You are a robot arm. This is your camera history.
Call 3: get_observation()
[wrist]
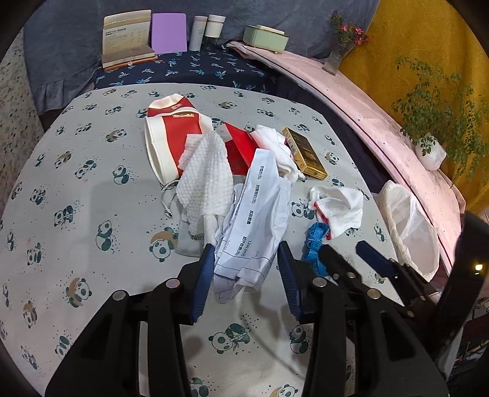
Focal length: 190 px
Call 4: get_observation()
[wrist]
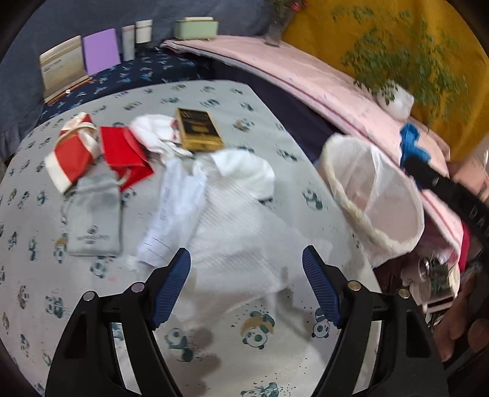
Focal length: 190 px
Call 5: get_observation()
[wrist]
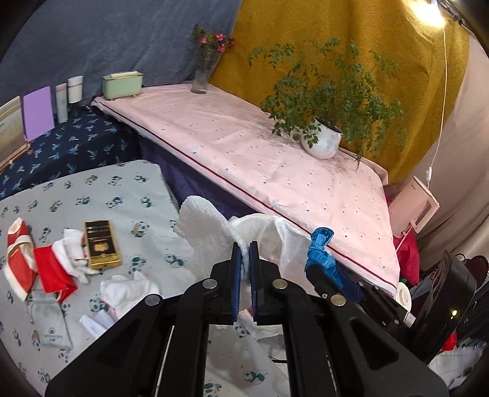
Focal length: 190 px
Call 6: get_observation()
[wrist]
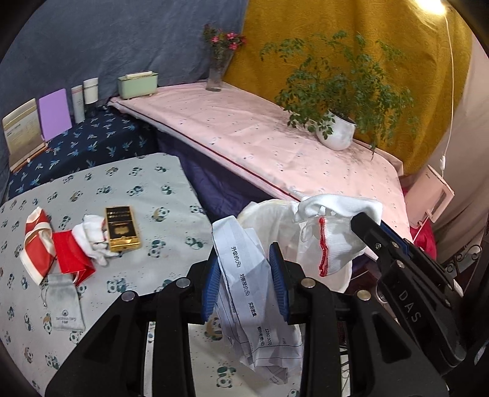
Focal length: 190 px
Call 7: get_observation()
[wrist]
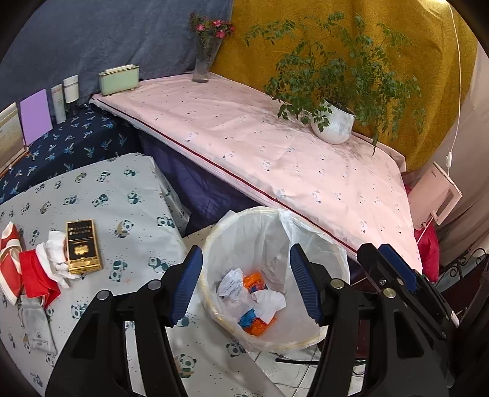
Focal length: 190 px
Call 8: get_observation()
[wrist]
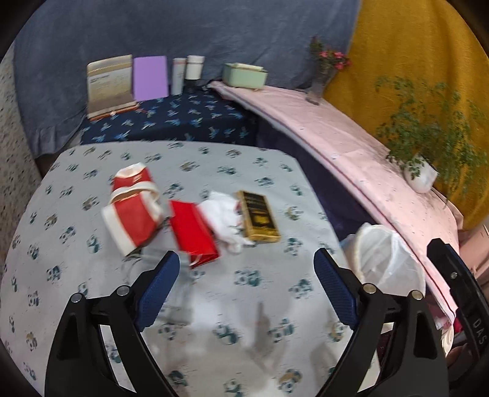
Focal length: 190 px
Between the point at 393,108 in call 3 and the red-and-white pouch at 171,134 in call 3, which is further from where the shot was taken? The point at 393,108 in call 3 is the farther one.
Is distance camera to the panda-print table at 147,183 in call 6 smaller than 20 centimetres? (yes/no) no
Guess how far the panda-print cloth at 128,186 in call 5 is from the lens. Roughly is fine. Close to 37 centimetres.
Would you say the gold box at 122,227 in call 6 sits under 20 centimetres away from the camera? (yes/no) no
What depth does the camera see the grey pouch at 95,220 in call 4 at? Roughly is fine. Roughly 16 centimetres.
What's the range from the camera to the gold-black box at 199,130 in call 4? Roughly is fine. The camera is 24 centimetres from the gold-black box at 199,130 in call 4.
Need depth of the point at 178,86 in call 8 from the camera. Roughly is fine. It's roughly 76 centimetres from the lens.
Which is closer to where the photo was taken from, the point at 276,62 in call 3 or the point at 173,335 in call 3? Pretty sure it's the point at 173,335 in call 3.
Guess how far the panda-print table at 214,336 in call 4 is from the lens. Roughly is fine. That's 13 centimetres.
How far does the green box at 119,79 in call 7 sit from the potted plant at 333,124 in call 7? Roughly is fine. approx 89 centimetres
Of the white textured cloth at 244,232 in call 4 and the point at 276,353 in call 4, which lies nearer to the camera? The point at 276,353 in call 4, I think.
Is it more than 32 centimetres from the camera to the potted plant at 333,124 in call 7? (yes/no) yes
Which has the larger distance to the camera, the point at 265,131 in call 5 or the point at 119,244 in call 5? The point at 265,131 in call 5 sits farther back.
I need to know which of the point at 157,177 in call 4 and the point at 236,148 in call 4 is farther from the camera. The more distant is the point at 236,148 in call 4.
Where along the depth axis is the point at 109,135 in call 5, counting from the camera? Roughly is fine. It's about 57 centimetres away.
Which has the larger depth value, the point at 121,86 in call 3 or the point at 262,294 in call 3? The point at 121,86 in call 3 is more distant.
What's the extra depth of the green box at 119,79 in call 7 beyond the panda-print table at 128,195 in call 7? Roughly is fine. By about 25 centimetres.
